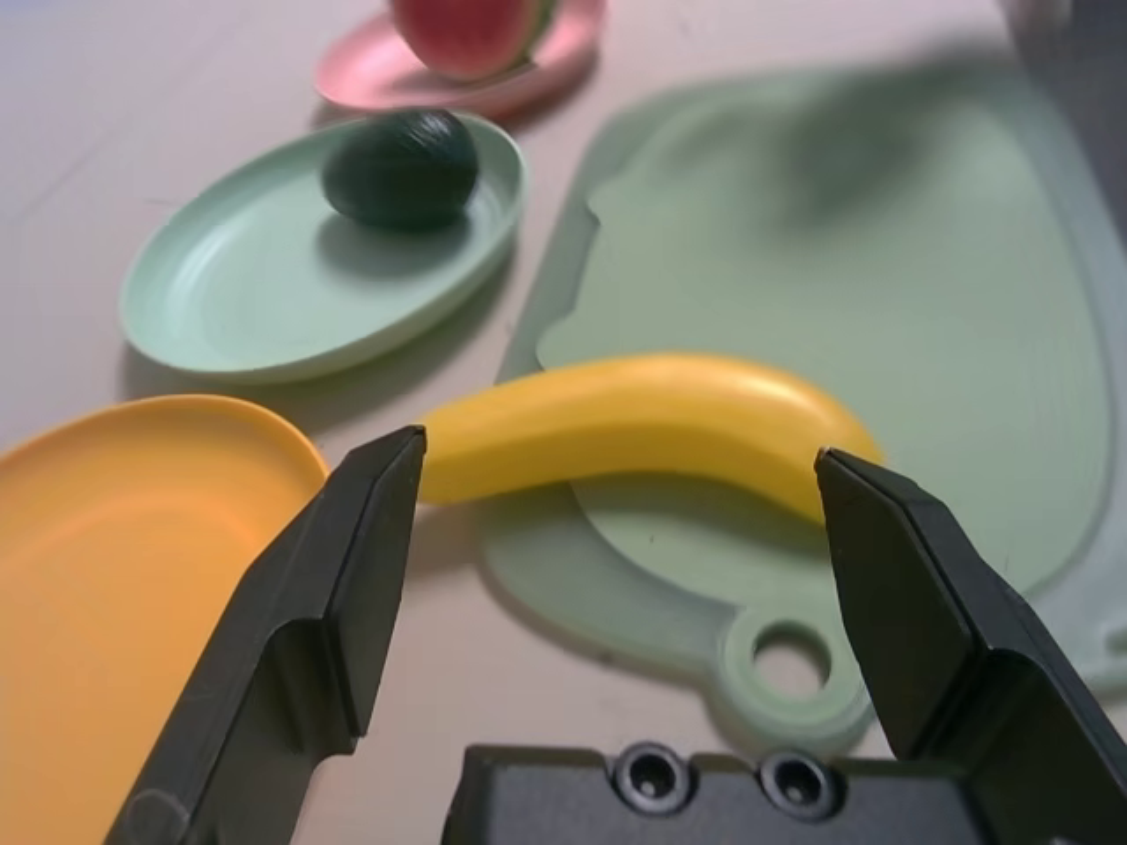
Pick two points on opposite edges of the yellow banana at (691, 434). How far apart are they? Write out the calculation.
True size ~ 12.1 cm
Endpoints: (421, 421), (873, 444)
Apparent size = sqrt((873 - 421)**2 + (444 - 421)**2) = 453 px
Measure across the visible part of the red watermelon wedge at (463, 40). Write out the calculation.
True size ~ 7.9 cm
Endpoints: (404, 40), (537, 40)
Apparent size = 537 - 404 = 133 px
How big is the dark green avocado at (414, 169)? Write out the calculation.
True size ~ 6.9 cm
Endpoints: (324, 169), (478, 169)
Apparent size = 478 - 324 = 154 px
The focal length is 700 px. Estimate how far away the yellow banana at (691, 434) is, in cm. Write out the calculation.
Distance = focal length * true size / apparent size = 700 * 12.1 / 453 = 18.7 cm
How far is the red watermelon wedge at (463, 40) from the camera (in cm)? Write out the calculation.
Distance = focal length * true size / apparent size = 700 * 7.9 / 133 = 41.6 cm
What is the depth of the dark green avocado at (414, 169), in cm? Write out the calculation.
Distance = focal length * true size / apparent size = 700 * 6.9 / 154 = 31.4 cm
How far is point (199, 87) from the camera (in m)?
0.541
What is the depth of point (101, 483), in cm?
25.1
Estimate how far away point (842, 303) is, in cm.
24.3
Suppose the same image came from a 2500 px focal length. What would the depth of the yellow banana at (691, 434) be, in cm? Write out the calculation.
Distance = focal length * true size / apparent size = 2500 * 12.1 / 453 = 66.8 cm
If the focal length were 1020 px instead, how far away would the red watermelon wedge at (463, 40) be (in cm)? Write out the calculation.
Distance = focal length * true size / apparent size = 1020 * 7.9 / 133 = 60.6 cm
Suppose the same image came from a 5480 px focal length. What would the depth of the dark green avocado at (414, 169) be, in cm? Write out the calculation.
Distance = focal length * true size / apparent size = 5480 * 6.9 / 154 = 245.5 cm
